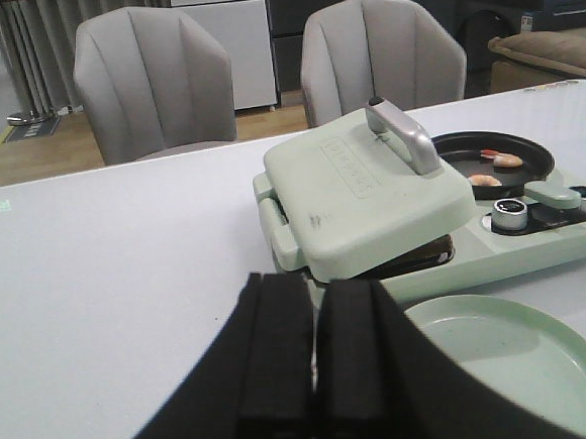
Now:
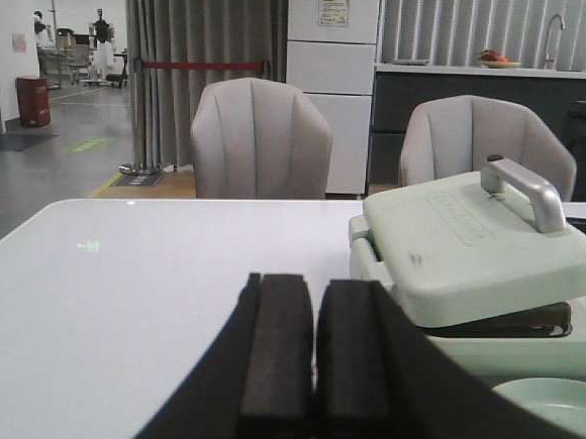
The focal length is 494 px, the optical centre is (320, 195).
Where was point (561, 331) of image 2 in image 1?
[446, 256]
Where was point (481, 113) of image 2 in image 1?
[372, 15]
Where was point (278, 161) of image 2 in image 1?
[178, 95]
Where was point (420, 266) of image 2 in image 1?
[319, 228]
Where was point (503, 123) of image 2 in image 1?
[395, 23]
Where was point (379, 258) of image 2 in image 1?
[285, 220]
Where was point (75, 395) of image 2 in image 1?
[20, 415]
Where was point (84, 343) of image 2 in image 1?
[16, 360]
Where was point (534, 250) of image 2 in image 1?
[415, 195]
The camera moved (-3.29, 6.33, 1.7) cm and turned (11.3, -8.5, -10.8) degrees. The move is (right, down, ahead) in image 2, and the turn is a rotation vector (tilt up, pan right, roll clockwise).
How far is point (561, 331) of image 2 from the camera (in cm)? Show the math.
In image 1: (446, 256)
Lens distortion: small
With the camera's turn undone = (446, 256) rotated by (-11.3, 8.5, 10.8) degrees = (511, 397)
Disparity in y = 397 − 331 = 66 px
Pixels from centre = 397 − 195 = 202 px
Depth = (focal length × move down − pixels from centre × move ahead) / disparity = (494 × 6.33 − 202 × 1.7) / 66 = (3127.02 − 343.4) / 66 = 2783.62 / 66 = 42.2 cm
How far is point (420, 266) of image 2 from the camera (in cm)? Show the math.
In image 1: (319, 228)
Lens distortion: small
With the camera's turn undone = (319, 228) rotated by (-11.3, 8.5, 10.8) degrees = (378, 335)
Disparity in y = 335 − 266 = 69 px
Pixels from centre = 335 − 195 = 140 px
Depth = (focal length × move down − pixels from centre × move ahead) / disparity = (494 × 6.33 − 140 × 1.7) / 69 = (3127.02 − 238) / 69 = 2889.02 / 69 = 41.9 cm
